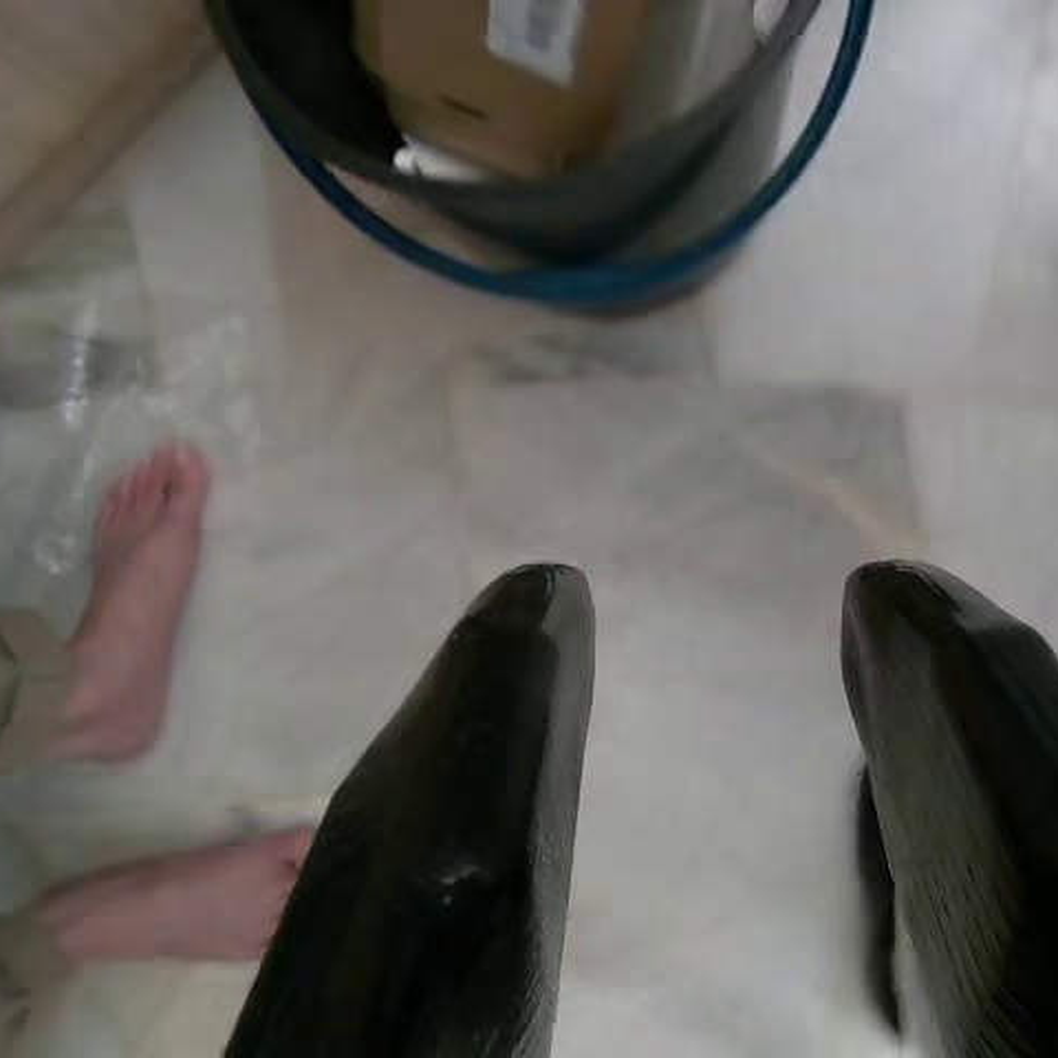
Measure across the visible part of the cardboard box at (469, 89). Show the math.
True span ≈ 13.5 cm
Endpoints: (386, 89), (624, 89)
Apparent span = 624 − 386 = 238 px
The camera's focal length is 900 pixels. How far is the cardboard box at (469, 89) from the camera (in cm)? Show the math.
Distance = focal length × true span / apparent span = 900 × 13.5 / 238 = 51.1 cm
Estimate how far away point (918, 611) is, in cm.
8.1
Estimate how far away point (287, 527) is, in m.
0.681
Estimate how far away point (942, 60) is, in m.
0.616
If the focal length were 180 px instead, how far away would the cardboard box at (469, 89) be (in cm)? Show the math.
Distance = focal length × true span / apparent span = 180 × 13.5 / 238 = 10.2 cm
